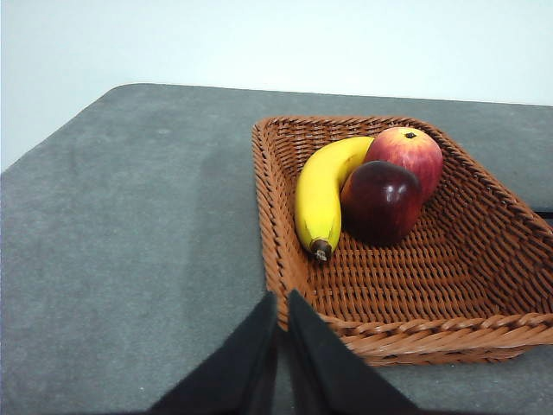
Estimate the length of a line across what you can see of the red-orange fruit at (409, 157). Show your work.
Physical size: about 6.4 cm
Opposite edges: (379, 135), (439, 180)
Size in the image = sqrt((439 - 379)^2 + (180 - 135)^2) = 75 px
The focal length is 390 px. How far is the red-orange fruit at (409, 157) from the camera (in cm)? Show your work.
Depth = focal length * physical size / size in the image = 390 * 6.4 / 75 = 33.3 cm
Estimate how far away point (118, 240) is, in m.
0.320
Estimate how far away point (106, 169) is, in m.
0.417
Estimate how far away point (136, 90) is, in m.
0.658
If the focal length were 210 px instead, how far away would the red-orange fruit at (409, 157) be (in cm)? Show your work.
Depth = focal length * physical size / size in the image = 210 * 6.4 / 75 = 17.9 cm
